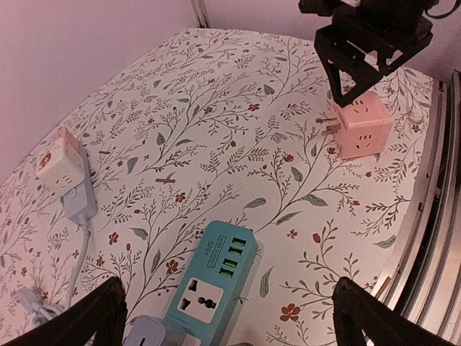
Q1. Compared with the spot now at the image centre, does the pale grey plug at x=148, y=333 slip out of the picture later or earlier when the camera turns left?
A1. Later.

Q2. Which side edge of the image, right or left, would the pale grey plug at x=148, y=333 reach if pushed sideways along the longest route out?
A2. Right.

